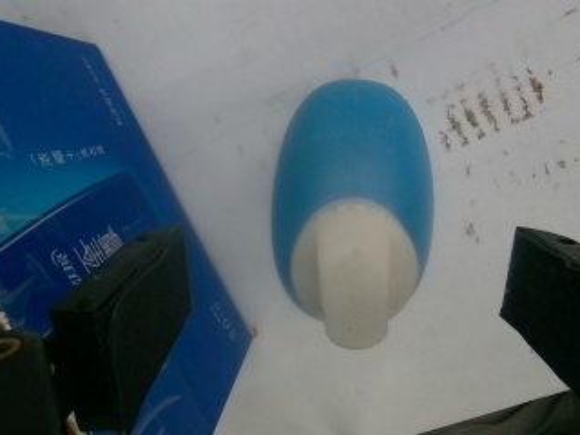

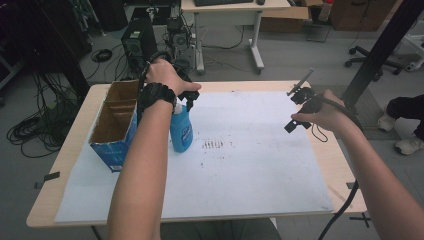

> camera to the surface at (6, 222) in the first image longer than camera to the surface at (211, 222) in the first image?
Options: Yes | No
No
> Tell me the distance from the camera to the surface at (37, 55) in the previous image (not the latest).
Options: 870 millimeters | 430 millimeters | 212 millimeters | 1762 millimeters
212 millimeters
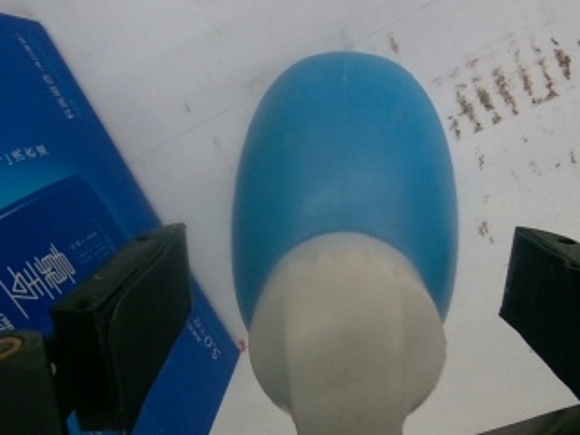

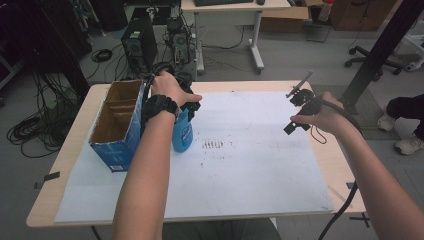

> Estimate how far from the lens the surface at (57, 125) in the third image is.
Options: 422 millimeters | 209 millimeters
209 millimeters
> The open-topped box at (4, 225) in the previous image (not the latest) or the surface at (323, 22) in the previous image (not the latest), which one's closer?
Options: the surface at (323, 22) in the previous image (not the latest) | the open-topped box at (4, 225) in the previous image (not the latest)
the open-topped box at (4, 225) in the previous image (not the latest)
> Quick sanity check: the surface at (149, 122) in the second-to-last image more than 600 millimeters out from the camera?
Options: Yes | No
No
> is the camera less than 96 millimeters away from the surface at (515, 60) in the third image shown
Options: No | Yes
No
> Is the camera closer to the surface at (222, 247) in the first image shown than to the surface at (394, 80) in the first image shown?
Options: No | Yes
No
